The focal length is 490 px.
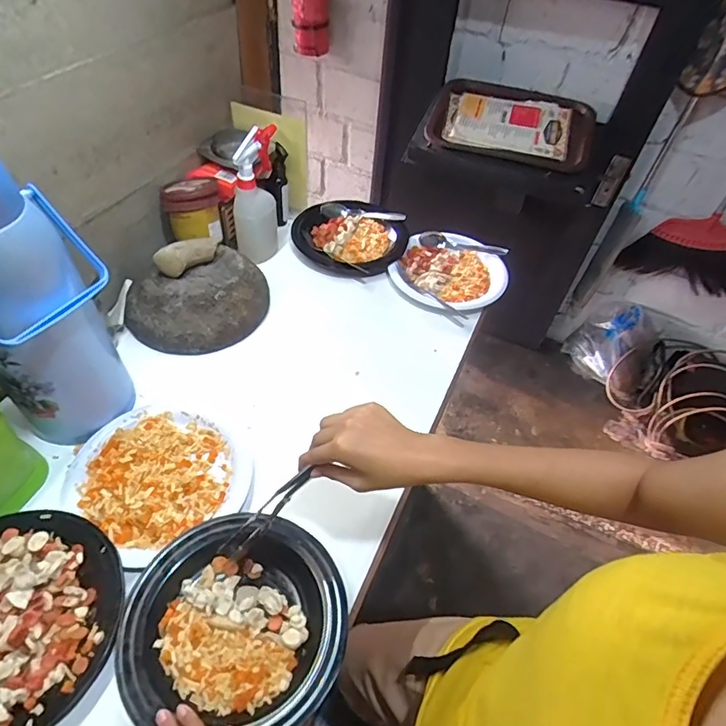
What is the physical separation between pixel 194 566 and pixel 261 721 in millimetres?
169

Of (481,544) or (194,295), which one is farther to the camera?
(481,544)

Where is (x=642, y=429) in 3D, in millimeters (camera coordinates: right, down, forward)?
(976, 232, 1709)

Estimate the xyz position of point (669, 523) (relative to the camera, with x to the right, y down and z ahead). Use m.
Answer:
(0.261, 0.136, 0.416)

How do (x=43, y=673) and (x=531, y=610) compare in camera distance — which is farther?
(x=531, y=610)

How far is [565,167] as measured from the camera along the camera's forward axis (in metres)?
1.211

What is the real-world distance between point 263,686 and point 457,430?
135.3 cm

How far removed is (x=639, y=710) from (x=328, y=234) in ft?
2.895

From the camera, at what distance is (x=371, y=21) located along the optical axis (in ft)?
4.840

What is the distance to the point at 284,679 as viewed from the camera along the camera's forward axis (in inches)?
19.15

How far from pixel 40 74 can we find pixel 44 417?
1.336 feet

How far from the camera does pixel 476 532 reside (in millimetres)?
1445

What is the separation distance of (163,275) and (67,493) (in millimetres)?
359

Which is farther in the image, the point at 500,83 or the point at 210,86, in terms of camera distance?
the point at 500,83

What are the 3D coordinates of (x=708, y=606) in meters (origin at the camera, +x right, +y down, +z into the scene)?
(0.153, 0.108, 0.217)

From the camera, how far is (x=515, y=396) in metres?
1.839

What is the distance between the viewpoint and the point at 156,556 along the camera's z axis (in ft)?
1.785

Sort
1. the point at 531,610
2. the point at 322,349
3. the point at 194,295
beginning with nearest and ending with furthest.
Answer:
the point at 194,295, the point at 322,349, the point at 531,610

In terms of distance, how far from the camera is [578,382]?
1.900m

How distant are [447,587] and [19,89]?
1414 mm

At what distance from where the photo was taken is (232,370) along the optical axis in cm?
75.5

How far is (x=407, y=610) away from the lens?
134.6cm

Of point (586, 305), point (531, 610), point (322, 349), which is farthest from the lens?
point (586, 305)
